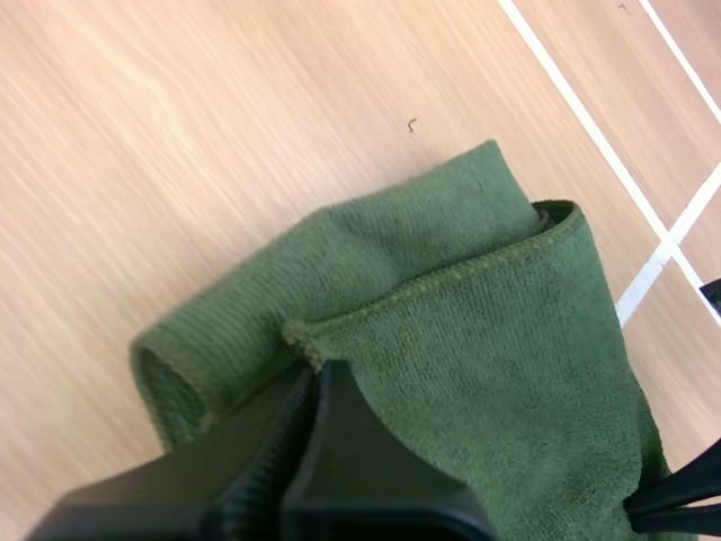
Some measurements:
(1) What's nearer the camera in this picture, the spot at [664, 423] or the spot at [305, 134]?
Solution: the spot at [305, 134]
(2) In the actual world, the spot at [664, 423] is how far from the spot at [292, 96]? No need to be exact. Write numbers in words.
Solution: ten inches
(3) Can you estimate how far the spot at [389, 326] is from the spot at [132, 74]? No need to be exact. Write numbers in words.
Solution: five inches
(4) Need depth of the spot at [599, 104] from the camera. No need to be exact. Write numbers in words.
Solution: twelve inches
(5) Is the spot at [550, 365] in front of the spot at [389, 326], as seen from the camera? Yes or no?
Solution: no
